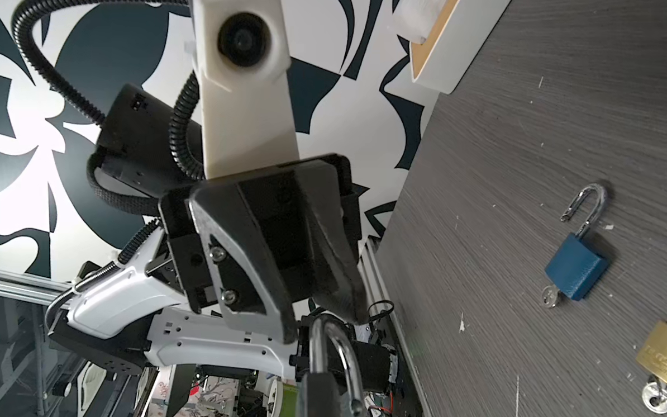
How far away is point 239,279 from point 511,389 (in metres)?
0.270

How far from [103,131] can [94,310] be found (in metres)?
0.258

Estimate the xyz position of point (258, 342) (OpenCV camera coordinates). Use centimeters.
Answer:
(-9.6, 16.0, 45.4)

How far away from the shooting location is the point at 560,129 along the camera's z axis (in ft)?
1.165

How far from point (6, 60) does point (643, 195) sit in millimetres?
836

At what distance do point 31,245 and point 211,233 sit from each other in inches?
31.05

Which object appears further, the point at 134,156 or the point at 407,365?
the point at 407,365

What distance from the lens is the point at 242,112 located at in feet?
0.572

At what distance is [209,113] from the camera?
17.0 centimetres

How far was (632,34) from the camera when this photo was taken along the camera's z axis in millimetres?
313

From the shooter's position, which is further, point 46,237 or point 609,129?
point 46,237

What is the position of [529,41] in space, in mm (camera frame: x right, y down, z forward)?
(210, -166, 440)

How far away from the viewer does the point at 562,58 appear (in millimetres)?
382

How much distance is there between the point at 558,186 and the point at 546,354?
0.440ft

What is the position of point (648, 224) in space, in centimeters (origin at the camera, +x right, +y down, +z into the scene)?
(20.4, 1.2, 25.2)

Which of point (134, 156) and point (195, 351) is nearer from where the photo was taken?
point (134, 156)

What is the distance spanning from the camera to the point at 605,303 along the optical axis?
0.261m

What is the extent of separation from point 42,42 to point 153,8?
0.184 m

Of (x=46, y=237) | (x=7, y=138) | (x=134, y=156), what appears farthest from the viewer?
(x=46, y=237)

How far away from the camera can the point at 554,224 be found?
0.328 m

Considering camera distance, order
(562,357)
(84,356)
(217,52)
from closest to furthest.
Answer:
(217,52) → (562,357) → (84,356)

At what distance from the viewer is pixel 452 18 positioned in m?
0.514

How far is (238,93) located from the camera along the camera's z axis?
0.170 m
